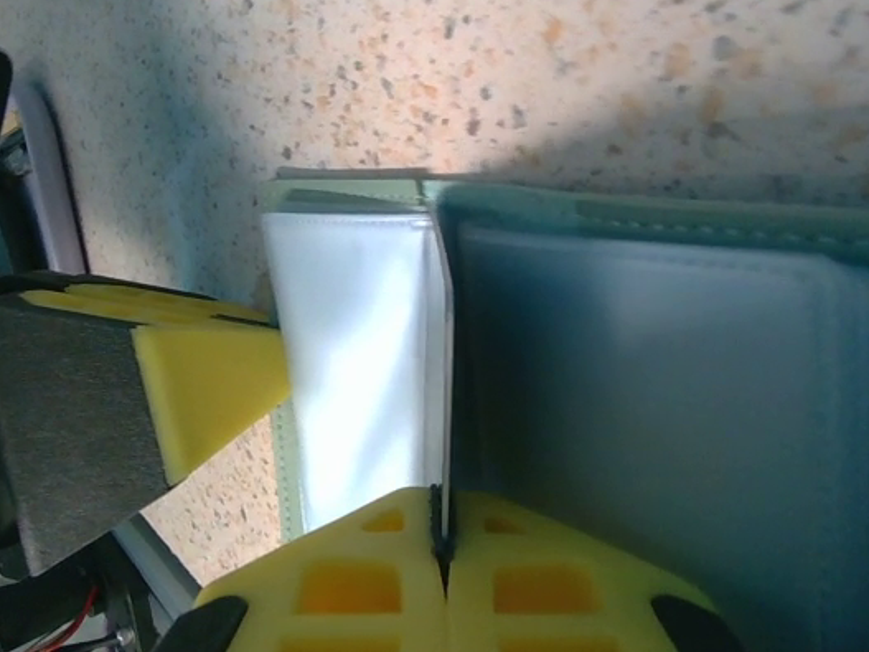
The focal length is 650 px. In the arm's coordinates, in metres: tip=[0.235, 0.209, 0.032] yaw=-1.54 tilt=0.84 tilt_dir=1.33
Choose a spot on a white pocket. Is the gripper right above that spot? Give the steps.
White pocket: pixel (345, 362)
Where the gripper would land: (548, 467)
Error right in the image ≈ -0.053 m
Error up in the image ≈ 0.006 m
Image right, in the arm's axes = (cos(yaw), sin(yaw)) = (cos(-1.54), sin(-1.54)) = (0.031, -1.000)
Image up, in the arm's axes = (-sin(yaw), cos(yaw)) = (1.000, 0.031)
Move = error right × image right + error up × image up = -0.053 × (0.031, -1.000) + 0.006 × (1.000, 0.031) = (0.004, 0.053) m
Target = tip + move = (0.235, 0.209) + (0.004, 0.053) = (0.239, 0.262) m
Length of the move = √(0.004² + 0.053²) = 0.053 m
Lined up (within 0.02 m)? 0.053 ≥ 0.02, so no
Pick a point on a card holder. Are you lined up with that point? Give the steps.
Card holder: pixel (650, 380)
Where the gripper would land: (548, 467)
Error right in the image ≈ 0.018 m
Error up in the image ≈ 0.021 m
Image right, in the arm's axes = (cos(yaw), sin(yaw)) = (cos(-1.54), sin(-1.54)) = (0.031, -1.000)
Image up, in the arm's axes = (-sin(yaw), cos(yaw)) = (1.000, 0.031)
Move = error right × image right + error up × image up = 0.018 × (0.031, -1.000) + 0.021 × (1.000, 0.031) = (0.022, -0.017) m
Target = tip + move = (0.235, 0.209) + (0.022, -0.017) = (0.257, 0.192) m
Length of the move = √(0.022² + (-0.017)²) = 0.028 m
Lined up (within 0.02 m)? 0.028 ≥ 0.02, so no
